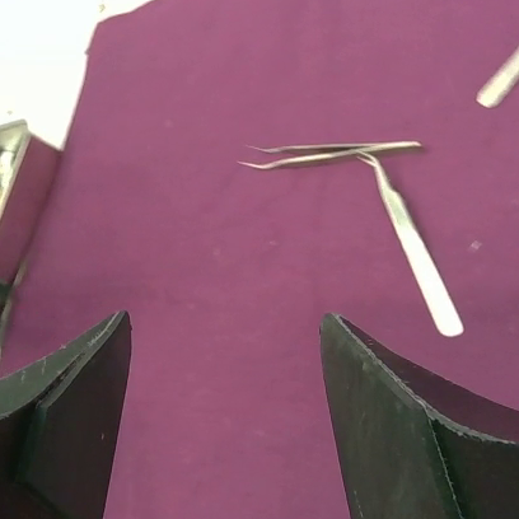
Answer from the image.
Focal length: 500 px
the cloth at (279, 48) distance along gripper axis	11.2 inches.
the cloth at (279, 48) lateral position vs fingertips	1.5 inches right.
